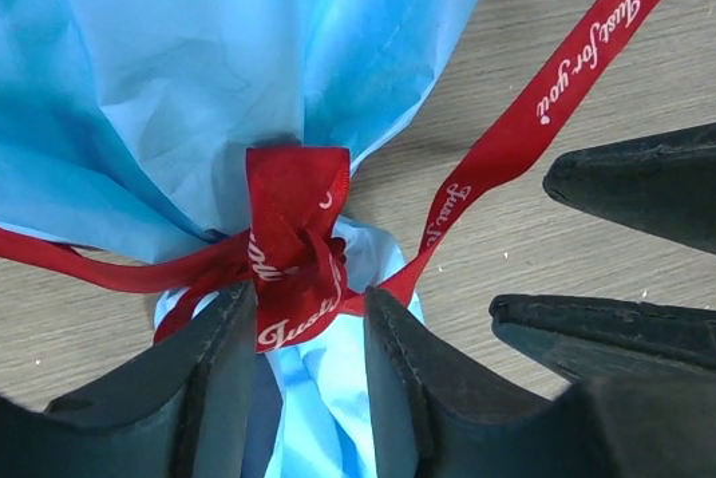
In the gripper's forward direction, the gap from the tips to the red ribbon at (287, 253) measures 0.007 metres.
